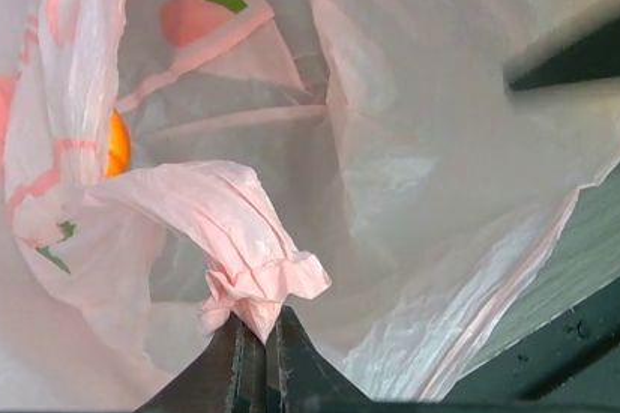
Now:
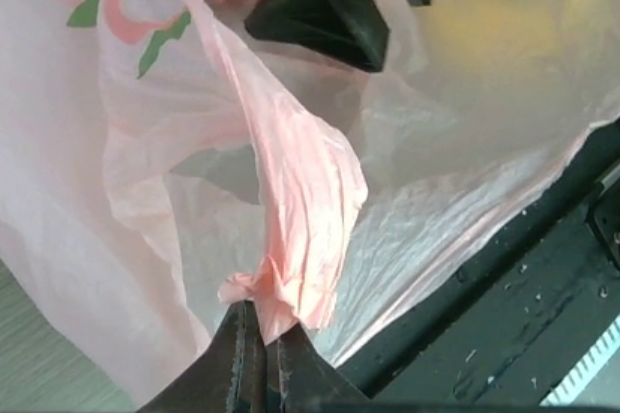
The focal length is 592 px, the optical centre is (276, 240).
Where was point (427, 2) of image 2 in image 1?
moved
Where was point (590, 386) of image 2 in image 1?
out of view
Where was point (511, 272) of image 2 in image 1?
out of view
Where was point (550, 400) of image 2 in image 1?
out of view
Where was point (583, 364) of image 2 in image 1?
out of view
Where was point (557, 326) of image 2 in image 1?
out of view
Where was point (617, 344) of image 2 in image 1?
out of view
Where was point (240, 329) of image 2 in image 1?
on the gripper
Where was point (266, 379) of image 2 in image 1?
on the gripper
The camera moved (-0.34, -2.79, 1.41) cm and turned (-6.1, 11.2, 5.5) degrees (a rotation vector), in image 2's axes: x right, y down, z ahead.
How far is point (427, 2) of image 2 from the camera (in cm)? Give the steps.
Same point in image 1: it moved, so can't triangulate
Depth by eye ≈ 26.4 cm
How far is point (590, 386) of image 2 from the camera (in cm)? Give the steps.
Same point in image 1: out of view, so can't triangulate
Depth by eye ≈ 51.1 cm
